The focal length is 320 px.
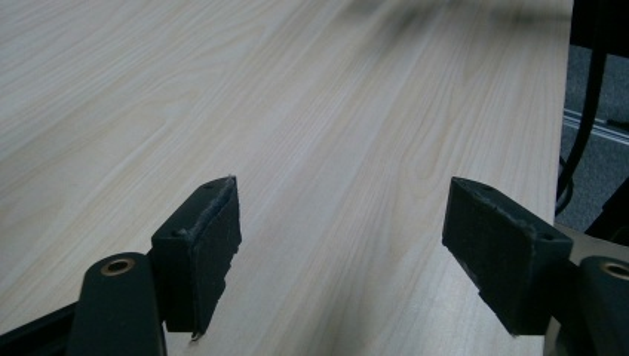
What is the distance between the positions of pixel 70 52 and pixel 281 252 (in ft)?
0.77

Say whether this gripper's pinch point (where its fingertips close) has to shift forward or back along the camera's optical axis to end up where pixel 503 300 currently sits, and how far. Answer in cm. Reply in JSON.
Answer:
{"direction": "back", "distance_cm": 3.7}

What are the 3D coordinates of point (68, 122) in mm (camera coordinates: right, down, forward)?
(-155, -35, 203)

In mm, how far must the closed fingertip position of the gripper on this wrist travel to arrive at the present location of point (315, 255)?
53

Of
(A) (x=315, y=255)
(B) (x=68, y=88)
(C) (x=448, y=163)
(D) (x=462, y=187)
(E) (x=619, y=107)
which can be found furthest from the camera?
(E) (x=619, y=107)

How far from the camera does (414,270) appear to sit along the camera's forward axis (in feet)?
0.50

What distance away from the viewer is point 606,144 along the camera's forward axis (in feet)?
3.38

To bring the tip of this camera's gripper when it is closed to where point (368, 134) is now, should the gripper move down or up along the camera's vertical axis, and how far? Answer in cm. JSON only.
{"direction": "up", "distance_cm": 3.4}

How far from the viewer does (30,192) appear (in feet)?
0.57

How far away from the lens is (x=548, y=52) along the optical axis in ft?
0.85

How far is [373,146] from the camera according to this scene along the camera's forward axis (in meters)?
0.20

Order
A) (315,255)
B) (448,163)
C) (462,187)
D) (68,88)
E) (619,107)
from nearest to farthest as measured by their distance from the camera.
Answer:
(462,187) < (315,255) < (448,163) < (68,88) < (619,107)

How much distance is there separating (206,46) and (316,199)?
6.44 inches

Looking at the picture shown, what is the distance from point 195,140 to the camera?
0.20m

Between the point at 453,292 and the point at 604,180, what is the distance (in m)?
1.14

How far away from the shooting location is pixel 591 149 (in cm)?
102.3

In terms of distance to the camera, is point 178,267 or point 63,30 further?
point 63,30

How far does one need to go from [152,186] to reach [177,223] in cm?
11.9

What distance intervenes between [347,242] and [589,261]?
0.10 meters

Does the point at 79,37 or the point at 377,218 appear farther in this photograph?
the point at 79,37

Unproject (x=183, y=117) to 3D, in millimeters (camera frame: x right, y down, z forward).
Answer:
(-84, -38, 207)

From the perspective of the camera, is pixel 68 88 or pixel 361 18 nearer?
pixel 68 88

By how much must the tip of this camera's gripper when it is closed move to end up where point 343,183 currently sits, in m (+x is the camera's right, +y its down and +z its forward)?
(0.006, -0.003, 0.067)

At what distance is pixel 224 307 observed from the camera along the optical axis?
14.0 cm

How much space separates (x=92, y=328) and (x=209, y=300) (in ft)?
0.09

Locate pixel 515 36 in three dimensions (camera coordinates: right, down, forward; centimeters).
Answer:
(17.2, -12.0, 27.1)

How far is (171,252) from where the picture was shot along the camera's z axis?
6.7 cm
